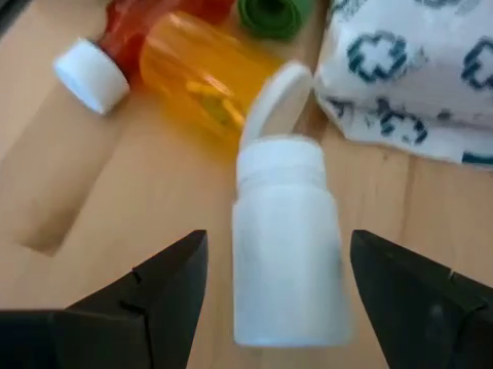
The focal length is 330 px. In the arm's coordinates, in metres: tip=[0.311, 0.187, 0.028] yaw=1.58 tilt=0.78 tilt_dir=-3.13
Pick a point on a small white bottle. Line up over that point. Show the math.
Small white bottle: at (287, 246)
Spot straight below the gripper: (277, 245)
Error right in the image ≈ 0.003 m
Error up in the image ≈ 0.000 m
Image right, in the arm's axes = (cos(yaw), sin(yaw)) = (cos(1.58), sin(1.58)) = (-0.009, 1.000)
Image up, in the arm's axes = (-sin(yaw), cos(yaw)) = (-1.000, -0.009)
Move = error right × image right + error up × image up = 0.003 × (-0.009, 1.000) + 0.000 × (-1.000, -0.009) = (0.000, 0.003) m
Target = tip + move = (0.311, 0.187) + (0.000, 0.003) = (0.311, 0.190) m
Distance to move = √(0.000² + 0.003²) = 0.003 m
Already lined up (within 0.02 m)? 0.003 < 0.02, so yes
